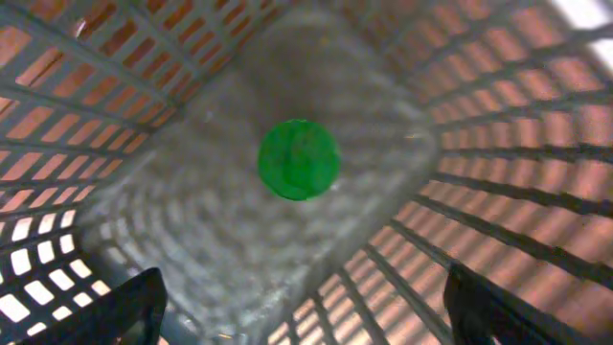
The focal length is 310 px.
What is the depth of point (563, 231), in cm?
17.6
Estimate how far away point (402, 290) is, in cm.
23.5
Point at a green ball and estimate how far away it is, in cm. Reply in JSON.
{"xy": [299, 159], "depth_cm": 24.8}
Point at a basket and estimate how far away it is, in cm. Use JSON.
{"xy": [498, 144], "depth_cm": 25.4}
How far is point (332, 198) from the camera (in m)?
0.34
